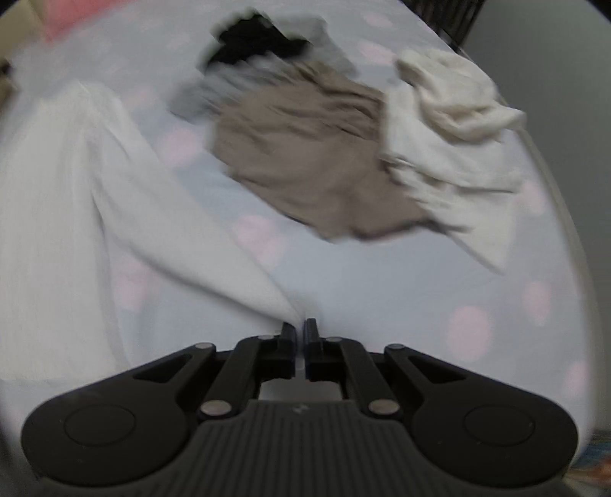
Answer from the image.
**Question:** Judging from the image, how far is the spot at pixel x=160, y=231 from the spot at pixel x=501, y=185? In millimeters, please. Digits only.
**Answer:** 389

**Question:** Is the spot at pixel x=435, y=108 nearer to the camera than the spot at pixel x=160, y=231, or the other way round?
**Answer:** spot at pixel x=435, y=108

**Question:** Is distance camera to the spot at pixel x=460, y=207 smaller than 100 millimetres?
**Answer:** nope

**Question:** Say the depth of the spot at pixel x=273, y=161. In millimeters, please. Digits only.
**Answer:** 297

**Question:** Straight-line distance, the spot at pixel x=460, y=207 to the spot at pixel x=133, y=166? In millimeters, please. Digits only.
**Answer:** 396

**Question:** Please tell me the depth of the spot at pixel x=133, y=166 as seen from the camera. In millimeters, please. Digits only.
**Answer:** 317

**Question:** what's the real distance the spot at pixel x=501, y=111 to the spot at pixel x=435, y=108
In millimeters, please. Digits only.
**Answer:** 99

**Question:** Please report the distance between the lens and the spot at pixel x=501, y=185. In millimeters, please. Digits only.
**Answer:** 258

